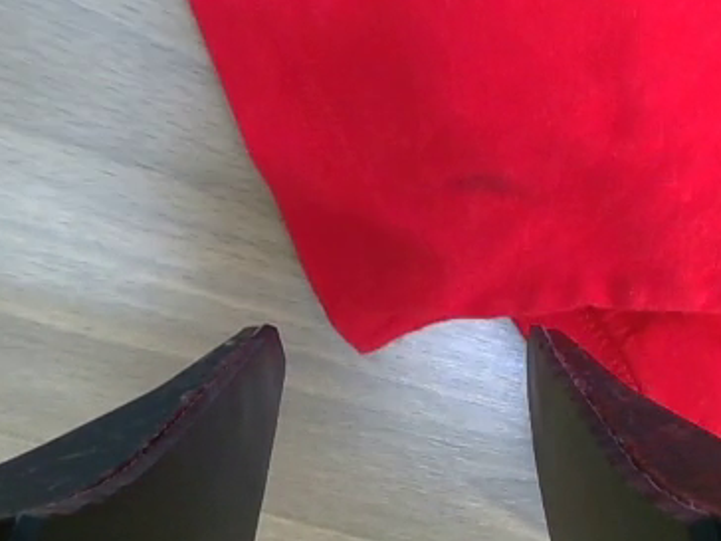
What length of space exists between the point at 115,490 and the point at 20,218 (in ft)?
0.380

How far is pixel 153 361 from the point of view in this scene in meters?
0.191

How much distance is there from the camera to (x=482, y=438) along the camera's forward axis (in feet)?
0.680

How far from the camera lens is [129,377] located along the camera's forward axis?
0.630 feet

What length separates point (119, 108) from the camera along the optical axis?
17.1 cm

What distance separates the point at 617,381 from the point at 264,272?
0.326 ft

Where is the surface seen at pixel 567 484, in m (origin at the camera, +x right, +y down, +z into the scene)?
(0.030, 0.031, 0.111)

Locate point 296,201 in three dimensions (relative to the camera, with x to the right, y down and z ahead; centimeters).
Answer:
(-1.4, -1.6, 17.8)

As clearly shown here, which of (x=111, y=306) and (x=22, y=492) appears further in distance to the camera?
(x=111, y=306)

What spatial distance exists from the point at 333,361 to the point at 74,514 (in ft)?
0.417

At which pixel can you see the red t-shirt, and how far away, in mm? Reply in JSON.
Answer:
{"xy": [626, 30], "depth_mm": 162}

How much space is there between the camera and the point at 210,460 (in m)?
0.109

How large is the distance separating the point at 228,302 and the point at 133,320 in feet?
0.073

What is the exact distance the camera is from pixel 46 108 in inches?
6.70

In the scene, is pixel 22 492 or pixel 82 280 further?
pixel 82 280

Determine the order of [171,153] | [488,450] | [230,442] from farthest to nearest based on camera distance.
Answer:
1. [488,450]
2. [171,153]
3. [230,442]

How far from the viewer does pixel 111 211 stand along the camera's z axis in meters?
0.179

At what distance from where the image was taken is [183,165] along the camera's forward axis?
0.177 m
